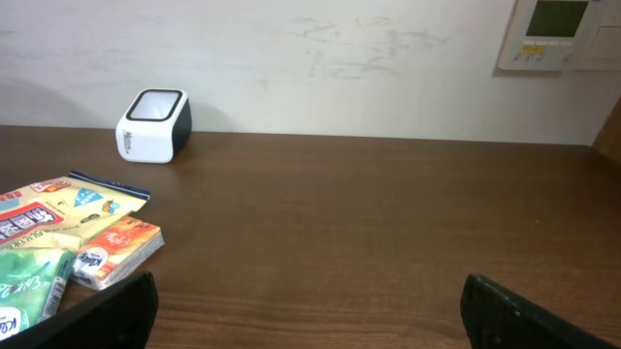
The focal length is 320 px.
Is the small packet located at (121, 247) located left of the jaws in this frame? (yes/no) yes
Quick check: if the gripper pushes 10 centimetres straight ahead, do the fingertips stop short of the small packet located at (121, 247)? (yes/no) yes
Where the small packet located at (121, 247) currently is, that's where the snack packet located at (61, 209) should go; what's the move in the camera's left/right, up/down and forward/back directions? 10 centimetres to the right, then 3 centimetres down, then 5 centimetres back
